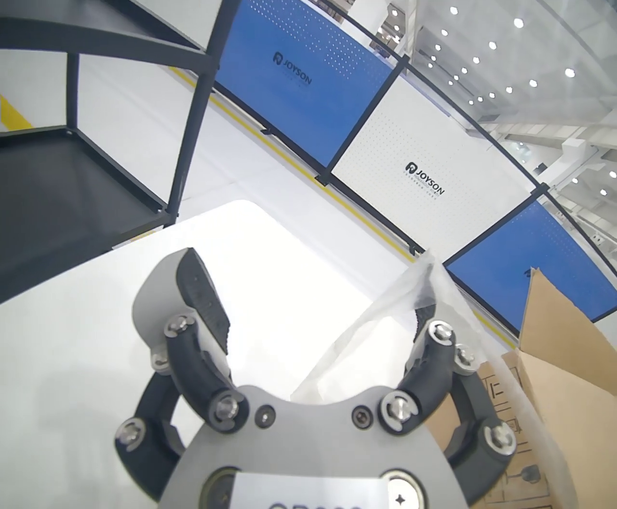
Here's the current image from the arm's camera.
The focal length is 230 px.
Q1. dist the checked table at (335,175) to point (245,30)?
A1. This photo doesn't show any checked table.

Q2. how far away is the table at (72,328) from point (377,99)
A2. 2.18 metres

